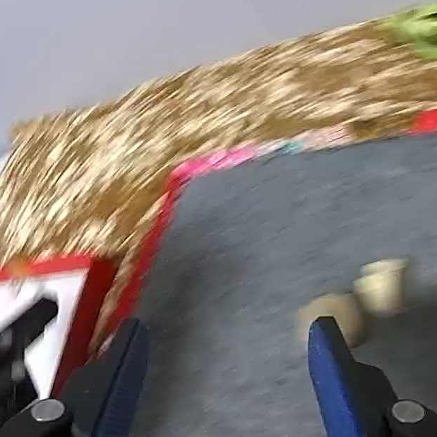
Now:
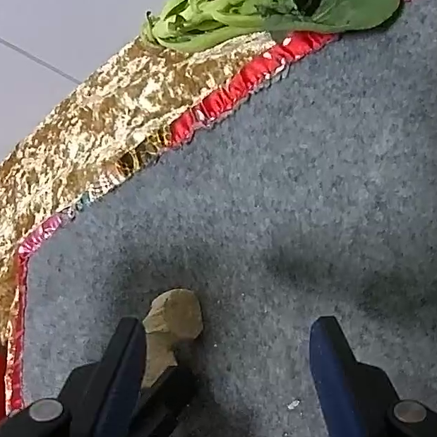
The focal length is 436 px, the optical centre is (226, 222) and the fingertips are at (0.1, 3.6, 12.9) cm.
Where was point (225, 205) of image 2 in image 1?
out of view
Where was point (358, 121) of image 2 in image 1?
out of view
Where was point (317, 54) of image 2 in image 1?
out of view
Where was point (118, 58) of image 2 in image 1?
[345, 32]
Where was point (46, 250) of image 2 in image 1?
[219, 178]
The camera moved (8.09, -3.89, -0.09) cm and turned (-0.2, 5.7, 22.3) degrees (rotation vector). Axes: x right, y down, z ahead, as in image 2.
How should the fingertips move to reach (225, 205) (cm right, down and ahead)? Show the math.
Match in image 1: out of view, so can't triangulate
Depth by eye ≈ 19.1 cm
Right of the camera = (x − centre x) × depth / focal length = (225 − 226) × 19.1 / 436 = 0.0 cm
Down from the camera = (y − centre y) × depth / focal length = (205 − 222) × 19.1 / 436 = -0.7 cm
From the fingertips = (right, down, depth) − fingertips = (0.0, -0.7, 19.1) − (0.1, 3.6, 12.9) = (-0.1, -4.3, 6.2) cm
Would closing now pinch that exact spot? no
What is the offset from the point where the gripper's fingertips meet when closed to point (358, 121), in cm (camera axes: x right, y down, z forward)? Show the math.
Match in image 1: out of view, so can't triangulate
Depth by eye ≈ 15.5 cm
Right of the camera ≈ 4.9 cm
Down from the camera ≈ -3.8 cm
From the fingertips = (right, down, depth) − fingertips = (4.9, -3.8, 15.5) − (0.1, 3.6, 12.9) = (4.8, -7.4, 2.6) cm
Would closing now pinch that exact spot? no
